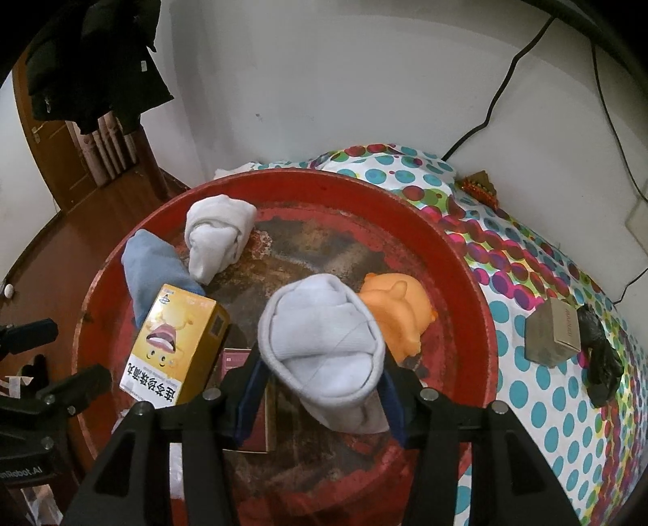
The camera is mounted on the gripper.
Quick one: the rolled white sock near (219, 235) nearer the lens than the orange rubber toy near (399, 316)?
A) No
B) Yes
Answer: A
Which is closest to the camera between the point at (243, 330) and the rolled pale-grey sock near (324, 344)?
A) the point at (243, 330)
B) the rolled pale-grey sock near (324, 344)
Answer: B
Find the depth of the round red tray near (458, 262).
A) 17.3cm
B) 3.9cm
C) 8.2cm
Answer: A
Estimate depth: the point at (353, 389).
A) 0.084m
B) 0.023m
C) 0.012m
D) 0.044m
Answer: A
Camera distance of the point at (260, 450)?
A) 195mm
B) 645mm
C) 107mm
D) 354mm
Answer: C
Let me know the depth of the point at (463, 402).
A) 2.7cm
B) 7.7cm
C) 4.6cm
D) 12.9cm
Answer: D
